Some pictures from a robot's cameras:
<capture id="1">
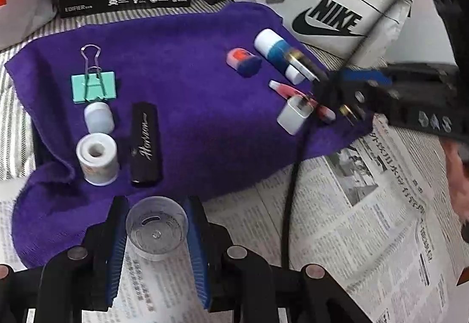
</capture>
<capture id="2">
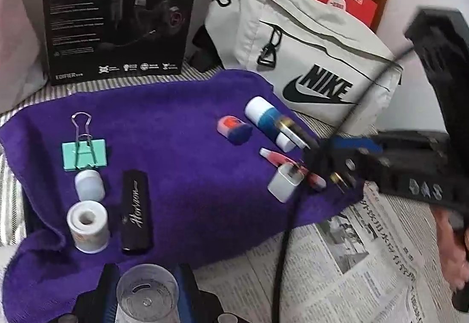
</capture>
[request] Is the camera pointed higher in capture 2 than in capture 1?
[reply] yes
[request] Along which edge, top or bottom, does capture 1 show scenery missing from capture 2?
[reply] bottom
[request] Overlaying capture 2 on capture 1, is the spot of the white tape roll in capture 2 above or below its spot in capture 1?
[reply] below
